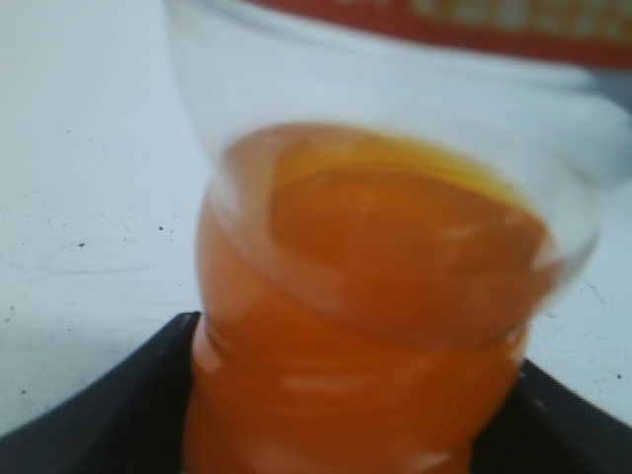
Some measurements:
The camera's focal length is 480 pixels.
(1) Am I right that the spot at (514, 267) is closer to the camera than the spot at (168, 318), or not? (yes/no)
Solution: No
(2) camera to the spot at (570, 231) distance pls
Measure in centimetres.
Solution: 23.6 centimetres
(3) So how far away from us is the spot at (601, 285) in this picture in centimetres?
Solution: 20.4 centimetres
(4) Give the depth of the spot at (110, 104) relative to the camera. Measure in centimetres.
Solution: 29.1 centimetres
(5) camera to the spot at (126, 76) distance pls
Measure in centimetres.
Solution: 32.6 centimetres
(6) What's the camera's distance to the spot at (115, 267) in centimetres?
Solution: 18.2 centimetres
